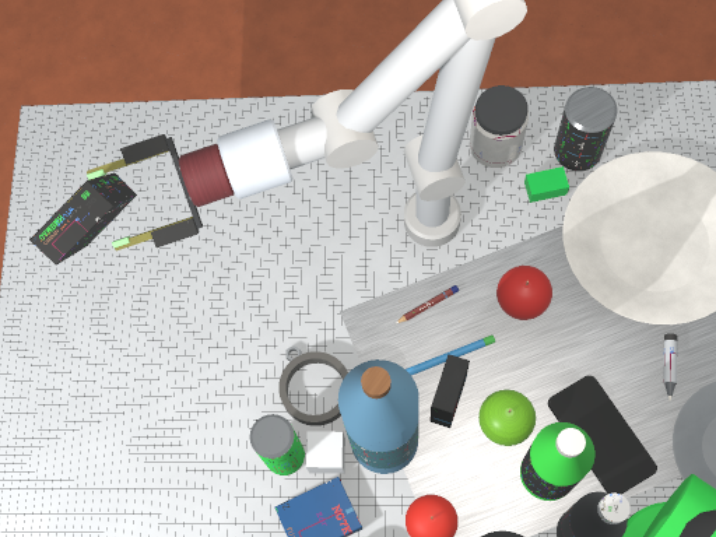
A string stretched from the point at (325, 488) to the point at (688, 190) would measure 63 cm.
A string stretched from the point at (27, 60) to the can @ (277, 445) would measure 160 cm.
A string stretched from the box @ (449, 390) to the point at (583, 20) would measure 142 cm.
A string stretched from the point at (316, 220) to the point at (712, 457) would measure 60 cm.
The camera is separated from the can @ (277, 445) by 121 cm.
